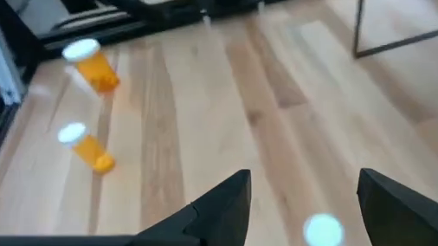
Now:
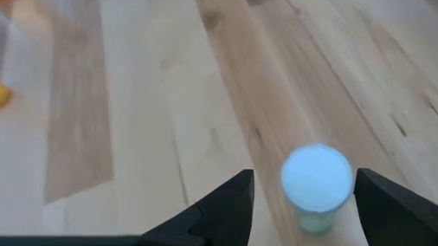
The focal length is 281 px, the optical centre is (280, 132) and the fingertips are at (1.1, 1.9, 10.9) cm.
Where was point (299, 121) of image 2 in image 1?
[313, 195]
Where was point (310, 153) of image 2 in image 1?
[319, 220]
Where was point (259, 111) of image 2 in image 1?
[286, 186]
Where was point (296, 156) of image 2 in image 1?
[310, 221]
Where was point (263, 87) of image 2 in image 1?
[289, 169]
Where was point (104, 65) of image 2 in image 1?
[178, 147]
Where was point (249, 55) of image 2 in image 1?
[280, 146]
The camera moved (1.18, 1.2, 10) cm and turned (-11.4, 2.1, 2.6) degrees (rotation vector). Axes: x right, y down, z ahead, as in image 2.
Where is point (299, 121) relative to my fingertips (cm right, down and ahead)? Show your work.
Match in image 1: (313, 195)
Lens distortion: small
With the camera's turn undone = (313, 195) rotated by (11.4, -2.1, -2.6) degrees = (303, 137)
Shift in y = 137 − 121 = 16 px
Pixels from centre = 137 − 132 = 5 px
Depth = (focal length × move down − pixels from centre × move ahead) / shift = (281 × 1.2 − 5 × 10) / 16 = (337.2 − 50) / 16 = 287.2 / 16 = 17.9 cm
Right of the camera = (x − centre x) × depth / focal length = (299 − 280) × 17.9 / 281 = 1.2 cm
Down from the camera = (y − centre y) × depth / focal length = (121 − 132) × 17.9 / 281 = -0.7 cm
Offset = (right, down, depth) − fingertips = (1.2, -0.7, 17.9) − (1.1, 1.9, 10.9) = (0.1, -2.6, 7.0) cm
If I closed now, would that point be between the fingertips? no
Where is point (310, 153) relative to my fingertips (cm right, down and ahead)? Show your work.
Match in image 1: (319, 220)
Lens distortion: small
With the camera's turn undone = (319, 220) rotated by (11.4, -2.1, -2.6) degrees = (310, 160)
Shift in y = 160 − 153 = 7 px, too small to triangulate
Depth ≈ 10.5 cm
Right of the camera = (x − centre x) × depth / focal length = (310 − 280) × 10.5 / 281 = 1.1 cm
Down from the camera = (y − centre y) × depth / focal length = (153 − 132) × 10.5 / 281 = 0.8 cm
Offset = (right, down, depth) − fingertips = (1.1, 0.8, 10.5) − (1.1, 1.9, 10.9) = (0.0, -1.1, -0.4) cm
If I closed now, would that point be between the fingertips? maybe
